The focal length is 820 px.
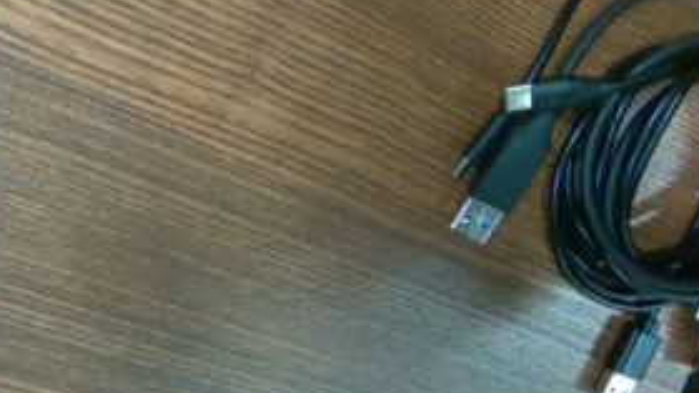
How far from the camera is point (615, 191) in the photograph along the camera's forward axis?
0.26 m

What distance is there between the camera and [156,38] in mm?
206

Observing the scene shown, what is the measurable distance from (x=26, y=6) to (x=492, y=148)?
0.455ft

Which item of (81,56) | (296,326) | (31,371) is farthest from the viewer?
(296,326)

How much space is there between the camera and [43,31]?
7.71 inches

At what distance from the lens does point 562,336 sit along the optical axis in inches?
11.13

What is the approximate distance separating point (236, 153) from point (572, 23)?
109 millimetres

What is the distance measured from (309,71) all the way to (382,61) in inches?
0.85

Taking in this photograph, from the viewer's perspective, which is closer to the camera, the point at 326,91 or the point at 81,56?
the point at 81,56

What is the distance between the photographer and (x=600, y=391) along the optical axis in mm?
295

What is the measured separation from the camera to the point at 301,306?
0.24 m

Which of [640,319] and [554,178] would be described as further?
[640,319]

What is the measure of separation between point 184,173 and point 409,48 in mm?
73

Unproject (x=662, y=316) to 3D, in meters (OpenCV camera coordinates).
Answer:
(0.108, 0.041, 0.294)

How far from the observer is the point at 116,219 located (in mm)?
218

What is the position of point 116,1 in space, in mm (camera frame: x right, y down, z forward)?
(-59, -50, 200)

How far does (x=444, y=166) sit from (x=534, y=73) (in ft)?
0.13

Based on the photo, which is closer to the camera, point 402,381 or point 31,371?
point 31,371

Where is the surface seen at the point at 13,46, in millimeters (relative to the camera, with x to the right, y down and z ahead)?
(-84, -37, 195)

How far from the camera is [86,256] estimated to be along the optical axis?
0.715 ft

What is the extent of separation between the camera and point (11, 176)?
0.20 m

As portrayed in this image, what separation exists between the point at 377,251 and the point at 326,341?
1.24 inches

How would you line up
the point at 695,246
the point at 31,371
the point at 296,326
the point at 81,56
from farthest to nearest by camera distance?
the point at 695,246 → the point at 296,326 → the point at 31,371 → the point at 81,56
